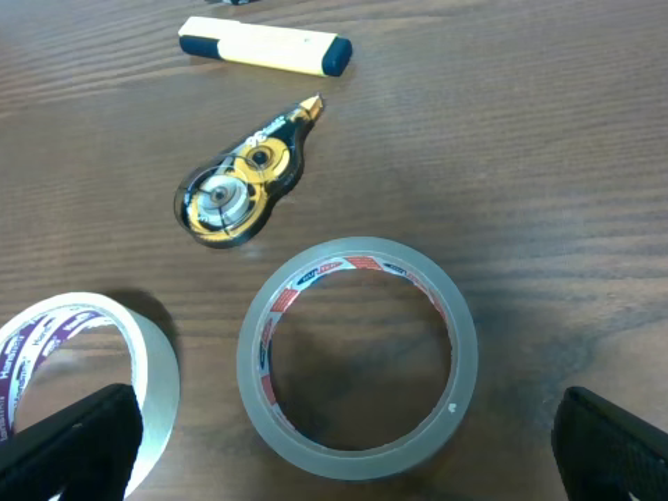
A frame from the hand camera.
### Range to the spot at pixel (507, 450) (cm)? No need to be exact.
Roughly 16 centimetres from the viewpoint.

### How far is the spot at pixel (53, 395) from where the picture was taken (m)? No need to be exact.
That's 0.21 metres.

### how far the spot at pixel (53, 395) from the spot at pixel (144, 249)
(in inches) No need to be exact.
roughly 3 inches

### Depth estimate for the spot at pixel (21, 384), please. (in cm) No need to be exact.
I'd say 21 centimetres.

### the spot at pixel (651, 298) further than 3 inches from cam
Yes.

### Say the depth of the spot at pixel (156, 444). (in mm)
183 millimetres.

